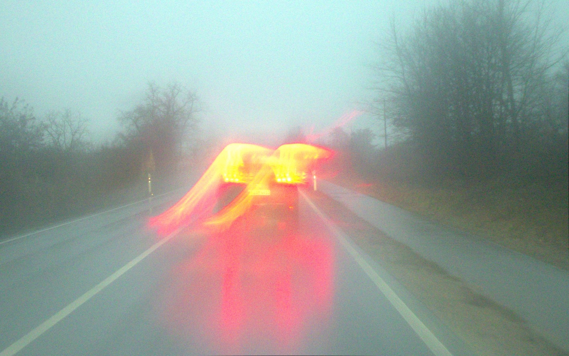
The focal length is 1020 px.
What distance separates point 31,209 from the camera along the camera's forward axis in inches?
1508

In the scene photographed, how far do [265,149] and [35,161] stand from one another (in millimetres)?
27922

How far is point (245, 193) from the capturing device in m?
20.7

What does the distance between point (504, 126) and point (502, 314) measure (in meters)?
42.4

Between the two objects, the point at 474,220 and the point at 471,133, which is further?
the point at 471,133

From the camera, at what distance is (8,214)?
35680mm

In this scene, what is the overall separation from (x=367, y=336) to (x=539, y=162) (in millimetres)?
36772

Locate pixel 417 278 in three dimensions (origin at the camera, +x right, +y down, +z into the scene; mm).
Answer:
(1940, 1484, 14586)

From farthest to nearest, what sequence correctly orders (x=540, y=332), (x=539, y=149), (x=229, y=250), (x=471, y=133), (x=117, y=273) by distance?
1. (x=471, y=133)
2. (x=539, y=149)
3. (x=229, y=250)
4. (x=117, y=273)
5. (x=540, y=332)

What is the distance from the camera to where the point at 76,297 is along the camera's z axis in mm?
10376

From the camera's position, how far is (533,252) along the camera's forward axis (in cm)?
1936

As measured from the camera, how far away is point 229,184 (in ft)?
68.1

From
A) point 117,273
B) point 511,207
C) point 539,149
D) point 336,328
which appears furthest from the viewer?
point 539,149

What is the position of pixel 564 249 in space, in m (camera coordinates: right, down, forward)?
(5.62, 1.49, 20.23)

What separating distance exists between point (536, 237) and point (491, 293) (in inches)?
380

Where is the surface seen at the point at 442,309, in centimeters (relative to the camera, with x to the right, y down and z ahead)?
(176, 149, 1124)

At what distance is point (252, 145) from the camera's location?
20.6 m

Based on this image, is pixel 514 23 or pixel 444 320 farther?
pixel 514 23

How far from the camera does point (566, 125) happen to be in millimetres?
42625

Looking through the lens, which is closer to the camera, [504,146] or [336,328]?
[336,328]

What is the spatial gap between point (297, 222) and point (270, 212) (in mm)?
586

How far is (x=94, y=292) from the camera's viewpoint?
1146 centimetres

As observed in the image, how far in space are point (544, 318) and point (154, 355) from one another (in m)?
4.95
